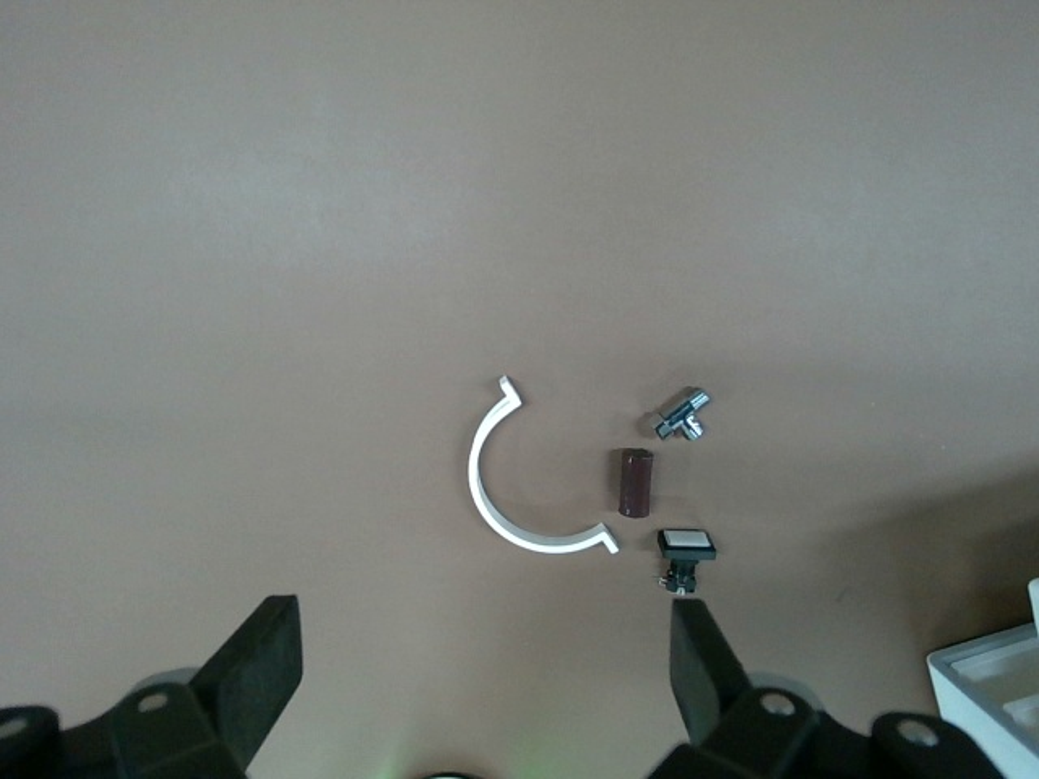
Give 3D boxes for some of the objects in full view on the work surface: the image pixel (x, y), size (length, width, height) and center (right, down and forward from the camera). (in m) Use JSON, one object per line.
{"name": "white curved plastic hook", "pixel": [510, 403], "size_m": [0.193, 0.092, 0.022], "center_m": [0.004, 0.092, 0.603]}
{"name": "dark brown cylinder", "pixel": [637, 463], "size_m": [0.063, 0.027, 0.026], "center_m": [0.109, 0.087, 0.600]}

